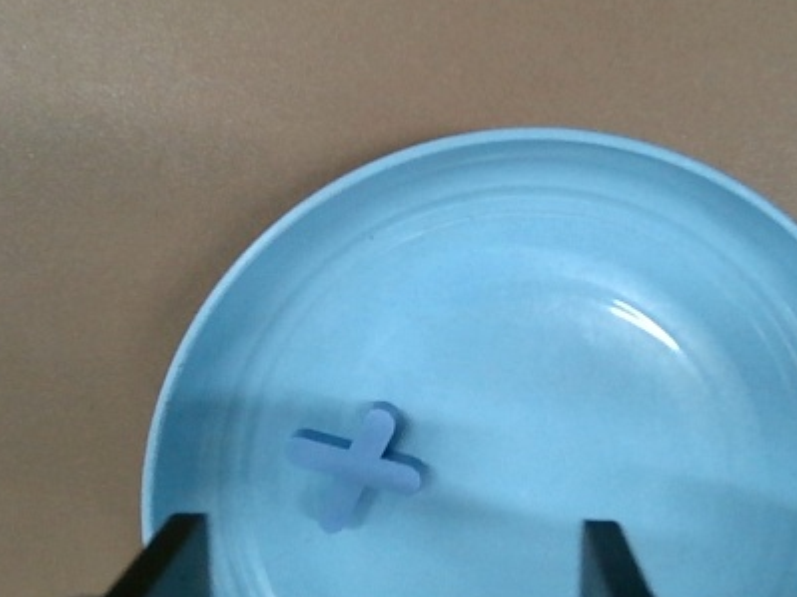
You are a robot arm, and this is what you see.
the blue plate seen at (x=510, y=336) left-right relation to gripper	right
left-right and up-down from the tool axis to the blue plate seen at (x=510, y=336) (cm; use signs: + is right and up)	[3, 4]
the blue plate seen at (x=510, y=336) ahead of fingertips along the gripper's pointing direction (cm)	5
